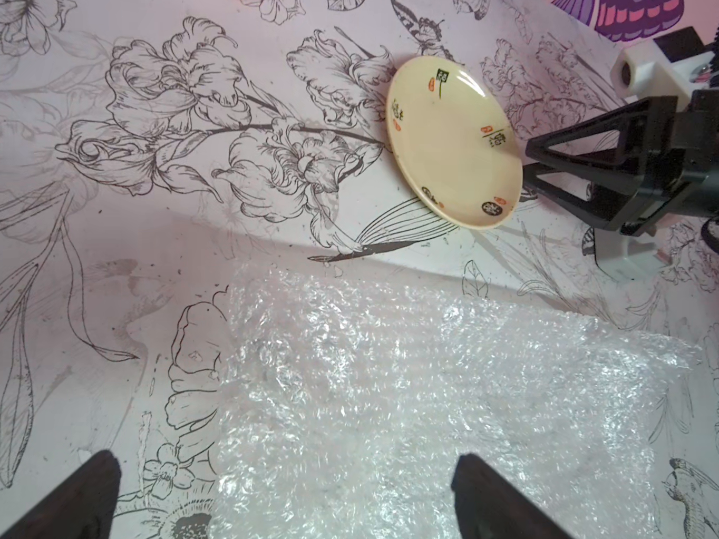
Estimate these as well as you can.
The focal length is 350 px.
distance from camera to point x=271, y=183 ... 0.236 meters
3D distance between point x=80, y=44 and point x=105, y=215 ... 0.103 meters
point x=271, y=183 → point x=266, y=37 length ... 0.113 meters
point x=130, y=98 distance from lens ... 0.195 meters
